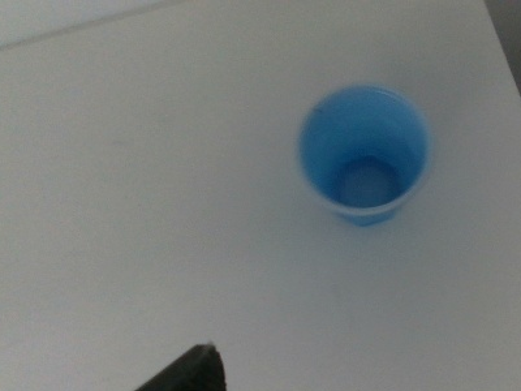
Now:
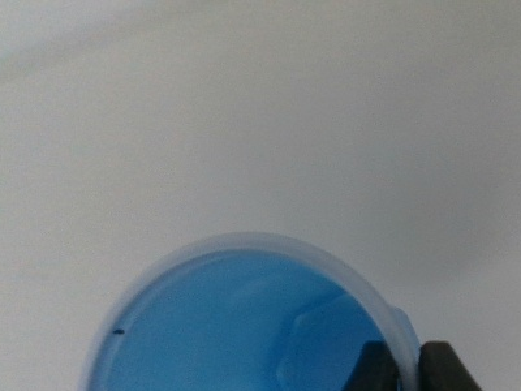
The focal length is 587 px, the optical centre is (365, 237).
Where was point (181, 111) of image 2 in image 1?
[247, 30]
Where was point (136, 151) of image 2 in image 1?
[218, 53]
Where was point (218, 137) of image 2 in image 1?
[270, 45]
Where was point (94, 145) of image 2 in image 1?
[192, 48]
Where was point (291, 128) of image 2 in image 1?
[315, 41]
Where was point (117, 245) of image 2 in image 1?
[207, 107]
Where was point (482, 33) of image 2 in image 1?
out of view
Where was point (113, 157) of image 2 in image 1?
[205, 55]
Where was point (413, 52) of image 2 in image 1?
[389, 0]
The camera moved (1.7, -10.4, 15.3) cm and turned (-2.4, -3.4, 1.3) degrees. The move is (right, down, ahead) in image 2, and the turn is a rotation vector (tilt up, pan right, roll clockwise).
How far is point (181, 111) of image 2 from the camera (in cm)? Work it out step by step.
In image 1: (247, 30)
Lens distortion: small
Corrected for the turn = (247, 30) rotated by (2.4, 3.4, -1.3) degrees = (276, 7)
Parallax in y = 7 - 111 = -104 px
Pixels from centre = 7 - 237 = -230 px
Depth = (focal length * move down - pixels from centre * move ahead) / parallax = (587 * (-10.4) - (-230) * 15.3) / (-104) = (-6104.8 - (-3519)) / (-104) = -2585.8 / (-104) = 24.9 cm
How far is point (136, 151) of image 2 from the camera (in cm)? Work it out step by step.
In image 1: (218, 53)
Lens distortion: small
Corrected for the turn = (218, 53) rotated by (2.4, 3.4, -1.3) degrees = (248, 31)
Parallax in y = 31 - 151 = -120 px
Pixels from centre = 31 - 237 = -206 px
Depth = (focal length * move down - pixels from centre * move ahead) / parallax = (587 * (-10.4) - (-206) * 15.3) / (-120) = (-6104.8 - (-3151.8)) / (-120) = -2953 / (-120) = 24.6 cm
